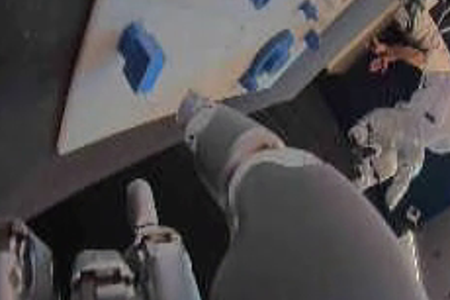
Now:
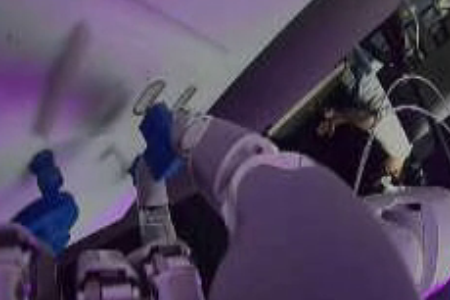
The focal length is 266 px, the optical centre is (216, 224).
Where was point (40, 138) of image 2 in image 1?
out of view
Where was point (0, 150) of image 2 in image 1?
out of view
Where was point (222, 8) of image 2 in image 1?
out of view
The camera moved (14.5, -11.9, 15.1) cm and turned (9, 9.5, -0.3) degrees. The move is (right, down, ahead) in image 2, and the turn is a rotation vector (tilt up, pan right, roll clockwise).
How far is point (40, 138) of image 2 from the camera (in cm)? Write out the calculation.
In image 1: out of view, so can't triangulate
Depth by eye ≈ 10.9 cm
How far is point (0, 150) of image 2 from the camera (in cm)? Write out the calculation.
In image 1: out of view, so can't triangulate
Depth by eye ≈ 9.1 cm
